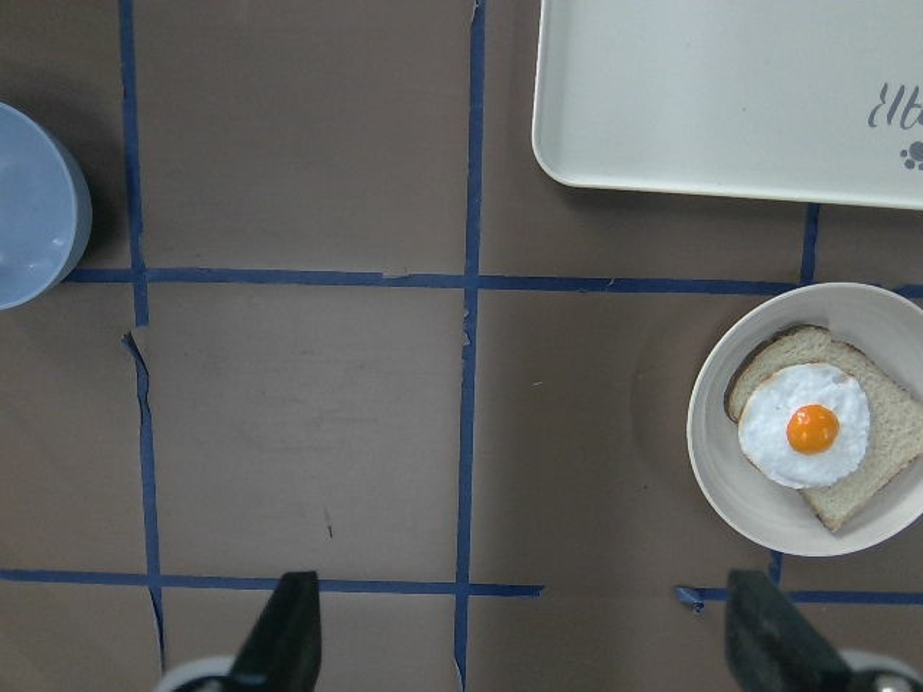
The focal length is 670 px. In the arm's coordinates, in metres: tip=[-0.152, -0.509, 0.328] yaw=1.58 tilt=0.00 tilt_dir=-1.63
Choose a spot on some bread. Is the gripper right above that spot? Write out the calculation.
Bread: at (896, 438)
Going straight down, the gripper lands at: (486, 375)
Offset right in the picture ≈ 0.292 m
Offset up in the picture ≈ -0.049 m
Picture right, in the arm's axes = (cos(yaw), sin(yaw)) = (cos(1.58), sin(1.58)) = (-0.009, 1.000)
Picture up, in the arm's axes = (-sin(yaw), cos(yaw)) = (-1.000, -0.009)
Move = offset right * picture right + offset up * picture up = 0.292 * (-0.009, 1.000) + (-0.049) * (-1.000, -0.009) = (0.046, 0.292) m
Target = tip + move = (-0.152, -0.509) + (0.046, 0.292) = (-0.106, -0.217) m
Distance to move = sqrt(0.046^2 + 0.292^2) = 0.296 m
Lined up (within 0.02 m)? 0.296 >= 0.02, so no
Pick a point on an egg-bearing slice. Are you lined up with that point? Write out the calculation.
Egg-bearing slice: at (805, 418)
Going straight down, the gripper lands at: (486, 375)
Offset right in the picture ≈ 0.221 m
Offset up in the picture ≈ -0.030 m
Picture right, in the arm's axes = (cos(yaw), sin(yaw)) = (cos(1.58), sin(1.58)) = (-0.009, 1.000)
Picture up, in the arm's axes = (-sin(yaw), cos(yaw)) = (-1.000, -0.009)
Move = offset right * picture right + offset up * picture up = 0.221 * (-0.009, 1.000) + (-0.030) * (-1.000, -0.009) = (0.028, 0.221) m
Target = tip + move = (-0.152, -0.509) + (0.028, 0.221) = (-0.124, -0.288) m
Distance to move = sqrt(0.028^2 + 0.221^2) = 0.223 m
Lined up (within 0.02 m)? 0.223 >= 0.02, so no
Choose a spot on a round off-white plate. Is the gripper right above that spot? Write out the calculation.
Round off-white plate: at (870, 317)
Going straight down, the gripper lands at: (486, 375)
Offset right in the picture ≈ 0.271 m
Offset up in the picture ≈ 0.039 m
Picture right, in the arm's axes = (cos(yaw), sin(yaw)) = (cos(1.58), sin(1.58)) = (-0.009, 1.000)
Picture up, in the arm's axes = (-sin(yaw), cos(yaw)) = (-1.000, -0.009)
Move = offset right * picture right + offset up * picture up = 0.271 * (-0.009, 1.000) + 0.039 * (-1.000, -0.009) = (-0.041, 0.271) m
Target = tip + move = (-0.152, -0.509) + (-0.041, 0.271) = (-0.193, -0.238) m
Distance to move = sqrt((-0.041)^2 + 0.271^2) = 0.274 m
Lined up (within 0.02 m)? 0.274 >= 0.02, so no
